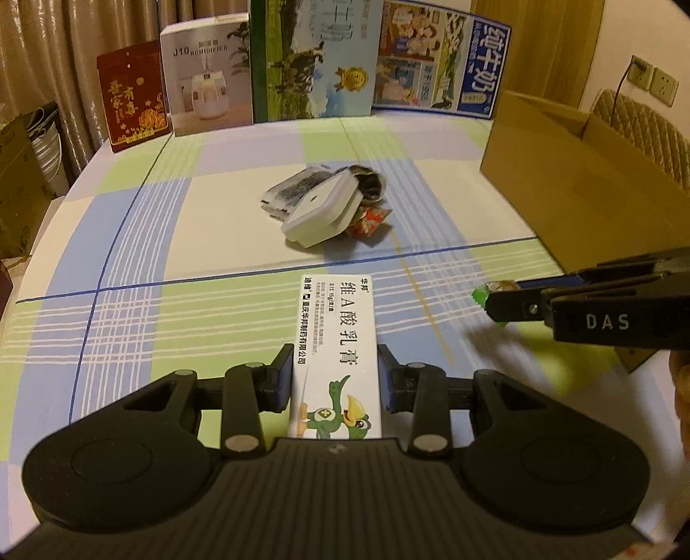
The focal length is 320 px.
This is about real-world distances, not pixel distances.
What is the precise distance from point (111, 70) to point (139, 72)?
47 mm

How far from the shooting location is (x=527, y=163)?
31.6 centimetres

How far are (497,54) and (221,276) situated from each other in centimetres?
63.5

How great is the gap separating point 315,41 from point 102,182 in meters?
0.374

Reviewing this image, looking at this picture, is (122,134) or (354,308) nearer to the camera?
(354,308)

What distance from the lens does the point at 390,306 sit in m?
0.253

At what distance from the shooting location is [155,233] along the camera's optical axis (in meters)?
0.294

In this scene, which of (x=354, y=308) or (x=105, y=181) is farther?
(x=105, y=181)

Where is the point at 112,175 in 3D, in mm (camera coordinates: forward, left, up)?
(369, 326, 143)

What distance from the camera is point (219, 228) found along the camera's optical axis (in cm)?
30.4

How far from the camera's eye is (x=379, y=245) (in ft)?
0.985

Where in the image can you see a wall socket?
(663, 85)

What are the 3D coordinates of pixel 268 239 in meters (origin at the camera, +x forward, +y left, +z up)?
(0.296, 0.064, 0.033)

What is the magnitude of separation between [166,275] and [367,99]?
0.429 meters

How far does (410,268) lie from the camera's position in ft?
0.928

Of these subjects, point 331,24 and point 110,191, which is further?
point 331,24

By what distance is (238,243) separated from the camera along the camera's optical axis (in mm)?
291

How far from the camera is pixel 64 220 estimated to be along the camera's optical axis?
30.2 cm

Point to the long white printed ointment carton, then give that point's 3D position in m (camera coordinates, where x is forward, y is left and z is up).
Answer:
(334,345), at (0.143, 0.001, -0.032)
